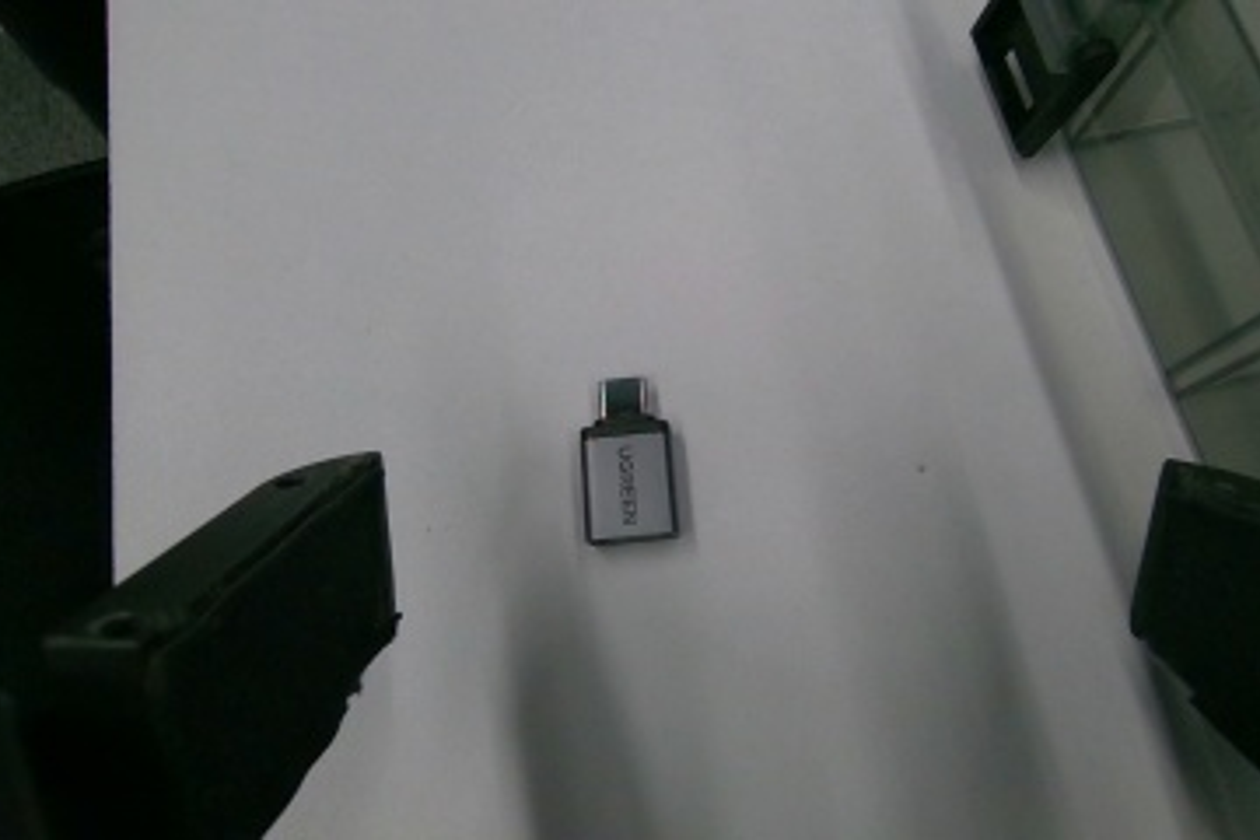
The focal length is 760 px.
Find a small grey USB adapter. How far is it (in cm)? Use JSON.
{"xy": [628, 442], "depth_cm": 11.9}
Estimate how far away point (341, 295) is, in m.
0.136
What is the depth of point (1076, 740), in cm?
11.3
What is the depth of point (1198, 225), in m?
0.107
